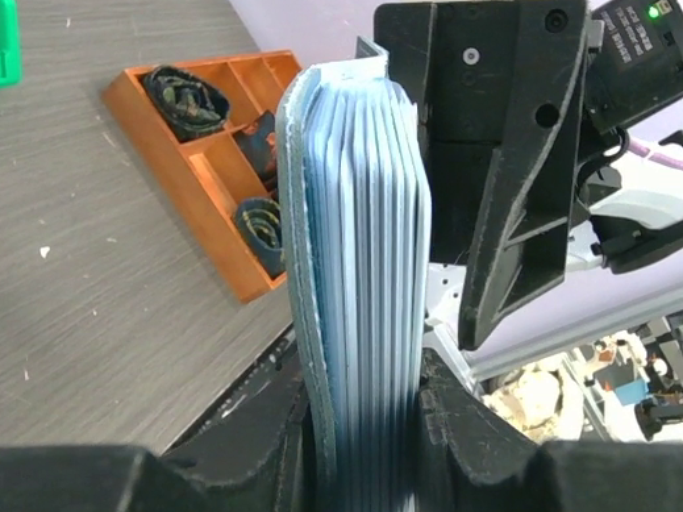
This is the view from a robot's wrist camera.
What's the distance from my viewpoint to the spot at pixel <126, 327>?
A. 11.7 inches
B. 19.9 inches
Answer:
B. 19.9 inches
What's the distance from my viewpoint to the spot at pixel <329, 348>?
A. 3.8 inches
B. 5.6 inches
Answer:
A. 3.8 inches
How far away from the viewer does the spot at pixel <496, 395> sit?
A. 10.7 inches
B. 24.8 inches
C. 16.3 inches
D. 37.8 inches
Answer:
D. 37.8 inches
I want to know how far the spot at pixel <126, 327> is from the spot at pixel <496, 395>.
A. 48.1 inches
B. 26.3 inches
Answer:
B. 26.3 inches
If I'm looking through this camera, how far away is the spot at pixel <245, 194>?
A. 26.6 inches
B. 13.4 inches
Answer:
A. 26.6 inches
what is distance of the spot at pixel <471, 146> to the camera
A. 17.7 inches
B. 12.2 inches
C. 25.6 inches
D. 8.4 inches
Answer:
D. 8.4 inches
